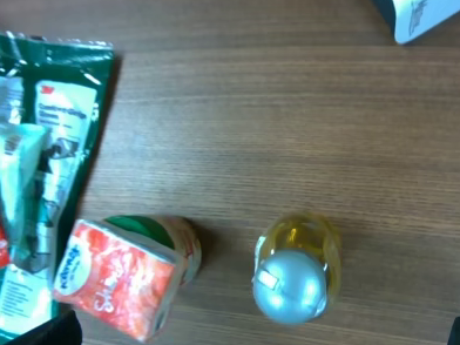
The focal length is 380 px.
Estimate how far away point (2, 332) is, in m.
0.355
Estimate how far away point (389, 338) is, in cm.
30.5
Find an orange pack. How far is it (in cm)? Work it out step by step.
Pixel: (120, 271)
Opposite edges: (64, 256), (170, 300)
Size in the image = sqrt((170 - 64)^2 + (300 - 256)^2) = 115 px
True size: about 7.2 cm
Distance from the camera = focal length * true size / size in the image = 380 * 7.2 / 115 = 23.8 cm
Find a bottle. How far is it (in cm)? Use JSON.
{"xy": [297, 250], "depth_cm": 16.8}
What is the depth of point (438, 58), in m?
0.306
